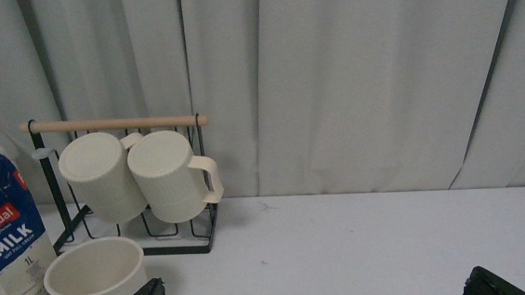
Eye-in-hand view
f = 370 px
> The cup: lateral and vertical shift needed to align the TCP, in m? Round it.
0.21 m left, then 0.22 m down
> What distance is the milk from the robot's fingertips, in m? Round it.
0.34 m
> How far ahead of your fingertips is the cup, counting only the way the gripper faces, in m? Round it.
0.23 m
